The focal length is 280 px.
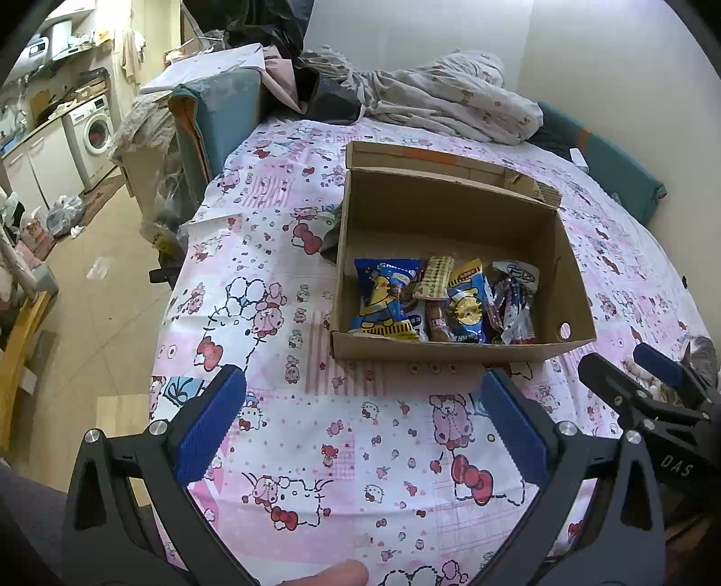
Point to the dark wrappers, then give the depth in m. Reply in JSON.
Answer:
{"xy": [514, 307], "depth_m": 0.297}

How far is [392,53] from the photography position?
1.167 meters

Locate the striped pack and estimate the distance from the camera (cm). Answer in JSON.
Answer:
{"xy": [435, 277], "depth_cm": 29.3}

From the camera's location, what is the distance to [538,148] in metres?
0.976

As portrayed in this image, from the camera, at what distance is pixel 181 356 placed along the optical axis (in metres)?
0.260

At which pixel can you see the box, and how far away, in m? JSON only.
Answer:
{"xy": [451, 350], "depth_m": 0.224}

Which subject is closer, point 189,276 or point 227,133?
point 189,276

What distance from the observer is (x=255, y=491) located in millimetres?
180

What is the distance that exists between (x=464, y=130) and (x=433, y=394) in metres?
0.965

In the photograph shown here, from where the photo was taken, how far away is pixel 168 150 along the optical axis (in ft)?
1.713

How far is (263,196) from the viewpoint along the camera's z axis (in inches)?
18.53

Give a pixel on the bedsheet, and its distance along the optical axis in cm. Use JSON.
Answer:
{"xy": [361, 433], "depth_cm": 23.4}

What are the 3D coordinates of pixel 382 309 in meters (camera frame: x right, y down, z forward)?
(0.019, 0.019, 0.259)

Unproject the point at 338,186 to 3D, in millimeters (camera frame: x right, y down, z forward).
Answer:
(-46, -200, 516)

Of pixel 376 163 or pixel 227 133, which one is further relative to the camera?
pixel 227 133

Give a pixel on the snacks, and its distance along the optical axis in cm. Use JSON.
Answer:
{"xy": [433, 307], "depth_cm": 28.2}

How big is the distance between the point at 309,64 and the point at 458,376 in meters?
1.147

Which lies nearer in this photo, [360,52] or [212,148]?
[212,148]

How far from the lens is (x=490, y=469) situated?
0.210 meters

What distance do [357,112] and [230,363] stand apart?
942 mm

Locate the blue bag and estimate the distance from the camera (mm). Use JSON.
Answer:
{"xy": [385, 298], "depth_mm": 262}

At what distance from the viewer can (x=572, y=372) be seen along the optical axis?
0.932ft

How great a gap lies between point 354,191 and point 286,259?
133 mm
